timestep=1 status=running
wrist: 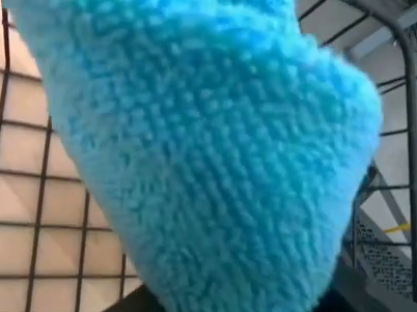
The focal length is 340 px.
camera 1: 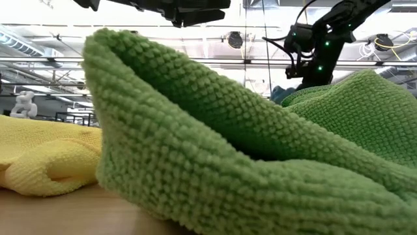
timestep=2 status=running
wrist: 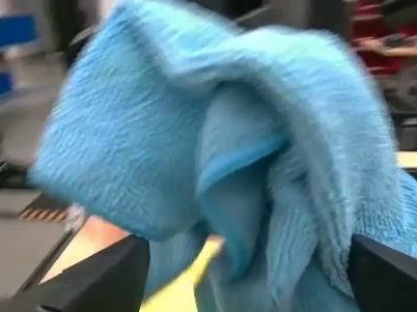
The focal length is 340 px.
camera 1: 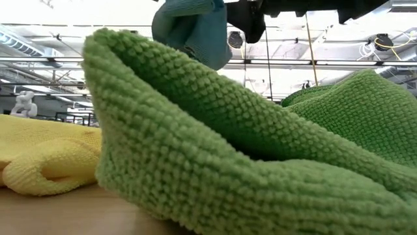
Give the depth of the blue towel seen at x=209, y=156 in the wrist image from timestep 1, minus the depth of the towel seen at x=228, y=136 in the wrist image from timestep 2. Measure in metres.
-0.034 metres

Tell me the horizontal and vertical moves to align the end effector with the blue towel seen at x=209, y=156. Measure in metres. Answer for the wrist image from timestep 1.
0.012 metres left, 0.041 metres up

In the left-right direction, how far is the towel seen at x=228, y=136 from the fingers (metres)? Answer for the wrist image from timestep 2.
0.008 metres left

